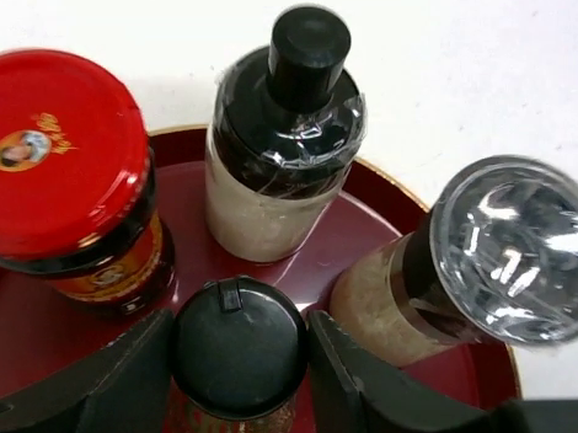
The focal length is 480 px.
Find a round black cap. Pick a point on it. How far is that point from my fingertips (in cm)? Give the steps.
Where the fingertips would meet: at (238, 322), depth ≈ 14.9 cm
Round black cap: at (240, 332), depth ≈ 13.6 cm
Forward = object depth - fingertip depth = 13.6 - 14.9 = -1.3 cm
Right of the fingertips ≈ 0.1 cm
Down from the fingertips ≈ 0.2 cm
Distance = √(forward² + right² + down²) = √((-1.3)² + 0.1² + 0.2²) = 1.3 cm
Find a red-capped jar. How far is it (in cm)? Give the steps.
Pixel: (35, 158)
Edges: (13, 270), (106, 70)
Size in pixels = √((106 - 13)² + (270 - 70)²) = 221 px
Real size ≈ 6.8 cm
Depth = focal length × real size / size in pixels = 480 × 6.8 / 221 = 14.8 cm
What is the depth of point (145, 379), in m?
0.114
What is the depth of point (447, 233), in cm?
14.7
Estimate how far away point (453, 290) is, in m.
0.144
